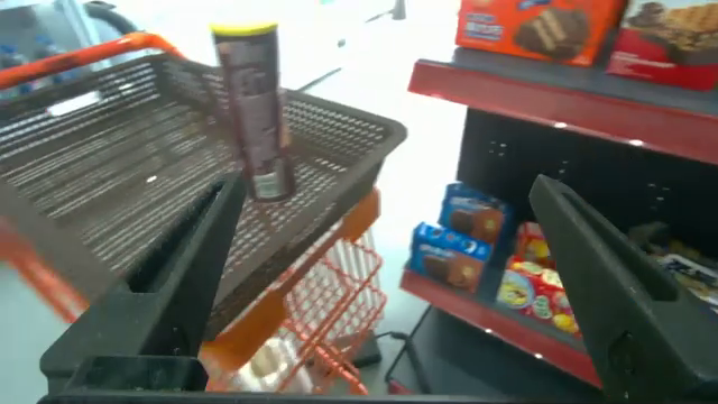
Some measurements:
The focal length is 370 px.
In the real scene, the surface at 259,319 and the surface at 508,366 are separated by 93.7 cm, point to point.
The surface at 494,154 is at a depth of 68.9 cm.
The surface at 127,305 and the surface at 210,157 differ in depth, and the closer of them is the surface at 127,305.
Looking through the camera, the surface at 508,366 is about 104.9 cm away.
Of the surface at 259,319 and the surface at 441,260, the one farther from the camera is the surface at 441,260.
From the viewpoint of this photo, the surface at 655,29 is 38.0 cm away.
A string stretched from the surface at 441,260 to the surface at 655,29 would measure 42.3 cm.
